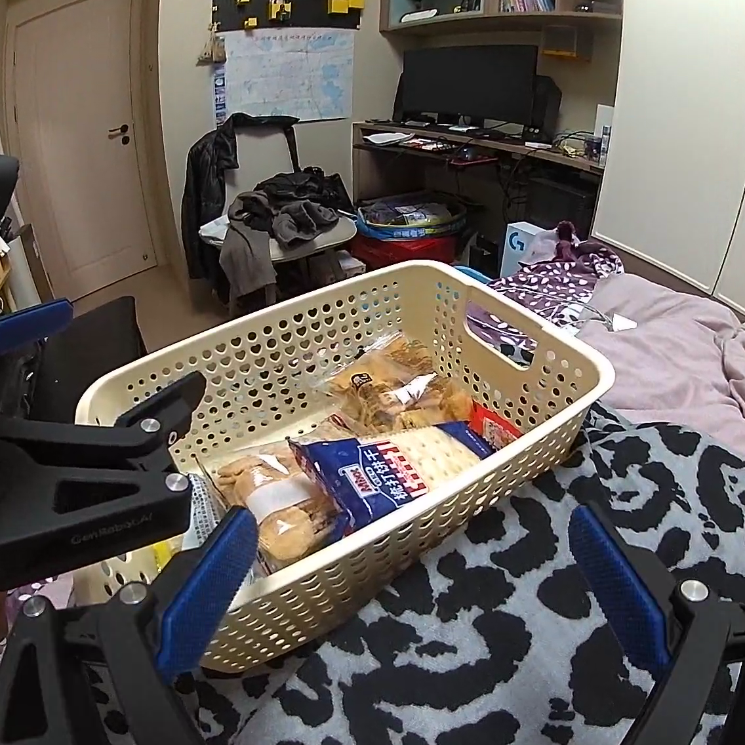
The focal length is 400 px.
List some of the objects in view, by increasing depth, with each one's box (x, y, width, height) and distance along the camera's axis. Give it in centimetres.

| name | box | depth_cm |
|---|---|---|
| blue cracker bag | [291, 422, 203, 115] | 17.2 |
| beige plastic basket | [75, 261, 539, 411] | 28.3 |
| black computer monitor | [402, 45, 136, 81] | 130.1 |
| black jacket | [181, 113, 117, 170] | 130.7 |
| wooden desk | [353, 122, 251, 54] | 186.2 |

